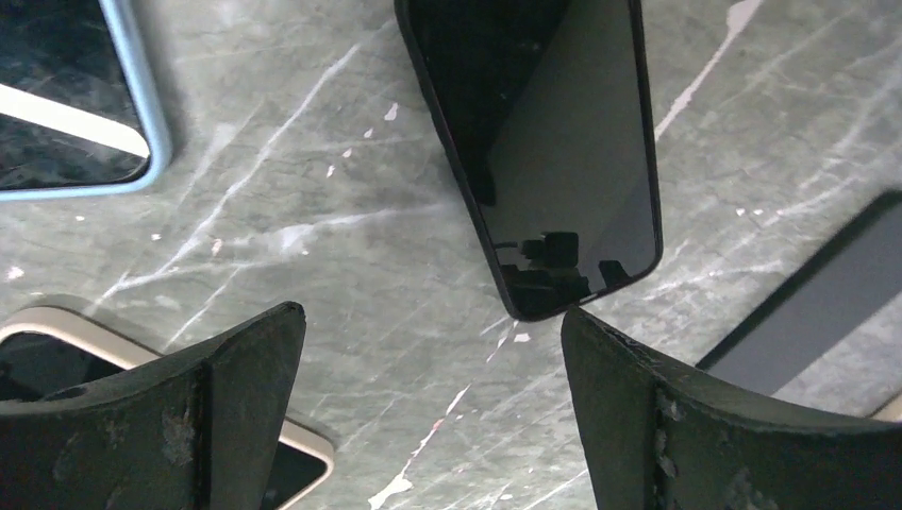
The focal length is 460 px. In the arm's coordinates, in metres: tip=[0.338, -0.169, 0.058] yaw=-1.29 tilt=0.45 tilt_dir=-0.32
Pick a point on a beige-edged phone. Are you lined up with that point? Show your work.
Beige-edged phone: at (302, 464)
Going straight down, the gripper lands at: (405, 244)
Offset right in the picture ~ -0.058 m
Offset up in the picture ~ -0.113 m
Picture right, in the arm's axes = (cos(yaw), sin(yaw)) = (cos(-1.29), sin(-1.29)) = (0.277, -0.961)
Picture up, in the arm's axes = (-sin(yaw), cos(yaw)) = (0.961, 0.277)
Move = offset right * picture right + offset up * picture up = -0.058 * (0.277, -0.961) + (-0.113) * (0.961, 0.277) = (-0.125, 0.024) m
Goal = tip + move = (0.338, -0.169) + (-0.125, 0.024) = (0.213, -0.145) m
Length of the move = sqrt((-0.125)**2 + 0.024**2) = 0.127 m
Lined up (within 0.02 m)? 0.127 >= 0.02, so no
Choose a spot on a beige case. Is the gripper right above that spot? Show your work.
Beige case: at (57, 323)
Going straight down, the gripper lands at: (405, 244)
Offset right in the picture ~ -0.128 m
Offset up in the picture ~ -0.014 m
Picture right, in the arm's axes = (cos(yaw), sin(yaw)) = (cos(-1.29), sin(-1.29)) = (0.277, -0.961)
Picture up, in the arm's axes = (-sin(yaw), cos(yaw)) = (0.961, 0.277)
Move = offset right * picture right + offset up * picture up = -0.128 * (0.277, -0.961) + (-0.014) * (0.961, 0.277) = (-0.049, 0.119) m
Goal = tip + move = (0.338, -0.169) + (-0.049, 0.119) = (0.289, -0.050) m
Length of the move = sqrt((-0.049)**2 + 0.119**2) = 0.129 m
Lined up (within 0.02 m)? 0.129 >= 0.02, so no
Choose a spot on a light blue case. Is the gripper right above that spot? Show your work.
Light blue case: at (154, 119)
Going straight down, the gripper lands at: (405, 244)
Offset right in the picture ~ -0.075 m
Offset up in the picture ~ 0.057 m
Picture right, in the arm's axes = (cos(yaw), sin(yaw)) = (cos(-1.29), sin(-1.29)) = (0.277, -0.961)
Picture up, in the arm's axes = (-sin(yaw), cos(yaw)) = (0.961, 0.277)
Move = offset right * picture right + offset up * picture up = -0.075 * (0.277, -0.961) + 0.057 * (0.961, 0.277) = (0.034, 0.088) m
Goal = tip + move = (0.338, -0.169) + (0.034, 0.088) = (0.372, -0.081) m
Length of the move = sqrt(0.034**2 + 0.088**2) = 0.094 m
Lined up (within 0.02 m)? 0.094 >= 0.02, so no
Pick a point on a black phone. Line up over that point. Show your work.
Black phone: at (531, 64)
Going straight down, the gripper lands at: (405, 244)
Offset right in the picture ~ 0.041 m
Offset up in the picture ~ 0.069 m
Picture right, in the arm's axes = (cos(yaw), sin(yaw)) = (cos(-1.29), sin(-1.29)) = (0.277, -0.961)
Picture up, in the arm's axes = (-sin(yaw), cos(yaw)) = (0.961, 0.277)
Move = offset right * picture right + offset up * picture up = 0.041 * (0.277, -0.961) + 0.069 * (0.961, 0.277) = (0.078, -0.020) m
Goal = tip + move = (0.338, -0.169) + (0.078, -0.020) = (0.416, -0.189) m
Length of the move = sqrt(0.078**2 + (-0.020)**2) = 0.081 m
Already lined up (within 0.02 m)? 0.081 >= 0.02, so no
